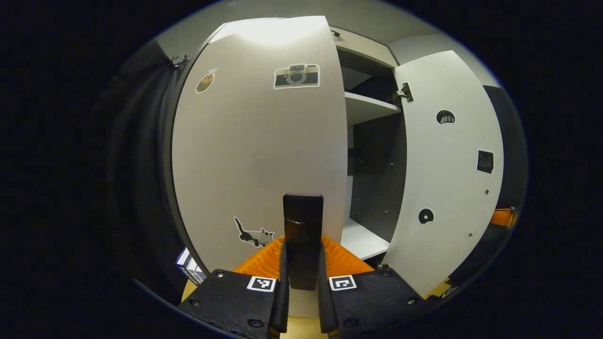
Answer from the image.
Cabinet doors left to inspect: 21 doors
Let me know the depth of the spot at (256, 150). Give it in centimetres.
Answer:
Approx. 13.0 cm
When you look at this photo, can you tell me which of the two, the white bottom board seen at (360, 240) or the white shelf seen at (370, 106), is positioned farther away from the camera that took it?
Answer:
The white bottom board
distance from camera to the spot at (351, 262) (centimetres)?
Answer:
Approx. 8.0 cm
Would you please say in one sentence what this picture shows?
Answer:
A gripper is positioned in front of a pale cabinet with stickers on its doors, and the right-hand door is open.
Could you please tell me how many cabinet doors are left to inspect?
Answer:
There are 21 cabinet doors left to inspect.
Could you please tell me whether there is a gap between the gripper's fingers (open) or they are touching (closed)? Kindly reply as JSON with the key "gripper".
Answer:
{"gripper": "open"}
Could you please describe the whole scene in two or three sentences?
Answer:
A fisheye view shows a pale cabinet with its right door swung open, revealing white shelves against a dark interior. Stickers, including one of a camera, decorate the doors. At the bottom is a gripper with black and orange parts and square black-and-white markers, and a dark upright piece stands in front of the cabinet.
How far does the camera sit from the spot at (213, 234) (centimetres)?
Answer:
Approx. 15.9 cm
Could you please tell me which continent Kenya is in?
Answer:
Kenya is in Africa.
